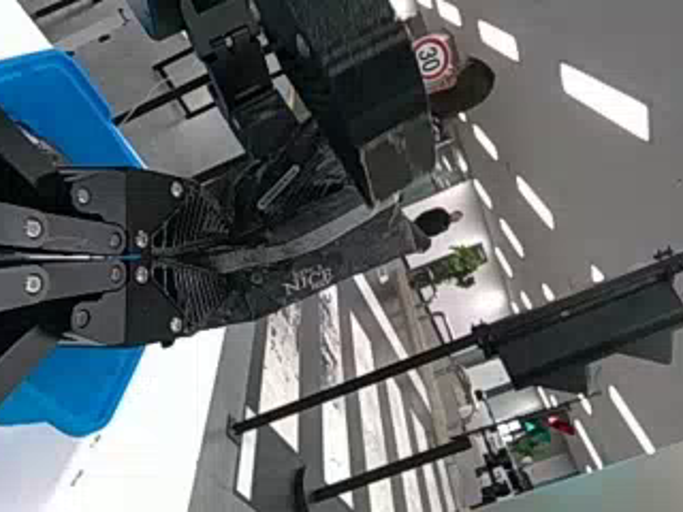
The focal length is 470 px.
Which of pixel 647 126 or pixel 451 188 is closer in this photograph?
pixel 647 126

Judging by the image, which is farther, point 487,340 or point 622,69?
point 622,69

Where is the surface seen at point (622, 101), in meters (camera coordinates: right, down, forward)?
(2.063, -1.140, 3.227)

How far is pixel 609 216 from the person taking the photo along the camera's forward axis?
4.225 metres

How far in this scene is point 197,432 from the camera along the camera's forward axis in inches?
22.13

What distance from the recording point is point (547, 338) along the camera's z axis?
1.761 meters

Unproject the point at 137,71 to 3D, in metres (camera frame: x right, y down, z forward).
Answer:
(-1.133, -1.034, 2.671)

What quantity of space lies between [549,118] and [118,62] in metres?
4.125

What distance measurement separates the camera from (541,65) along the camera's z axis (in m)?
4.482

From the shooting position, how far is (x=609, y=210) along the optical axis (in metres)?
4.171

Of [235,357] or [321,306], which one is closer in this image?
[235,357]

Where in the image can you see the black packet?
[319, 263]

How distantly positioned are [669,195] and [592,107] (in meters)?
1.095

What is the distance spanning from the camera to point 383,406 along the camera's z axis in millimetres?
4478

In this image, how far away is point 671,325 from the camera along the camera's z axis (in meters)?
1.638

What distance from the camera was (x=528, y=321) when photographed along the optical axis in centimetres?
177.8

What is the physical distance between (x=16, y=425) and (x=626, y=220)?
4.483 meters

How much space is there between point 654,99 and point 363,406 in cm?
313.2
